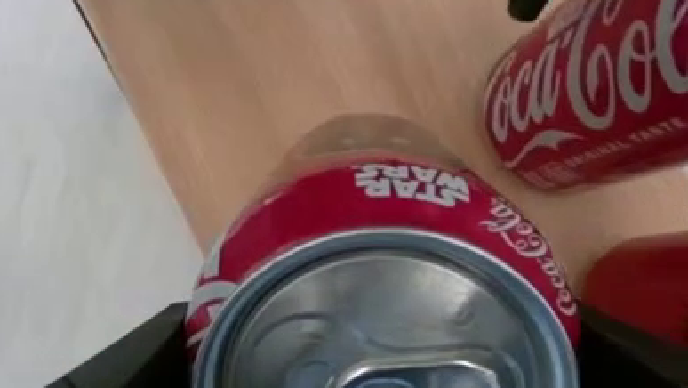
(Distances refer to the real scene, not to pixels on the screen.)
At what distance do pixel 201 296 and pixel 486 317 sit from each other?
43 mm

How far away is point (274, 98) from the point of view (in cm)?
22.8

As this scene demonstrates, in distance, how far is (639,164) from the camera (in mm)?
176

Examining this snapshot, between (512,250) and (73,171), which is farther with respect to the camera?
(73,171)

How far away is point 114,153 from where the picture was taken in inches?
13.95

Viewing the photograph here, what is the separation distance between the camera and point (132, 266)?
0.345 m

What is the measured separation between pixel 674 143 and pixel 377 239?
11.3 cm

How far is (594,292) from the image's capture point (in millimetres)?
228

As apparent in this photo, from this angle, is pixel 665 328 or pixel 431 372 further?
pixel 665 328

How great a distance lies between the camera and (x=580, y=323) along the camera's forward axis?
0.305 feet

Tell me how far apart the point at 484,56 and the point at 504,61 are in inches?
1.14

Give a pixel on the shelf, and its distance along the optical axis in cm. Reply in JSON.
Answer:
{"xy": [290, 45], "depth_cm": 23.2}

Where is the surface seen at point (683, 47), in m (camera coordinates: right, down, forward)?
(0.076, -0.033, 0.135)

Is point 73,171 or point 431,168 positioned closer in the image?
point 431,168

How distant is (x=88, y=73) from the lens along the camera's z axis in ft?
1.179

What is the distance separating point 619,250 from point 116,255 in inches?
10.75

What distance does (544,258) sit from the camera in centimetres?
8.7

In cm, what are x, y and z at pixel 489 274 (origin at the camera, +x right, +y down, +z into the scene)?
(2.1, 1.2, 8.2)
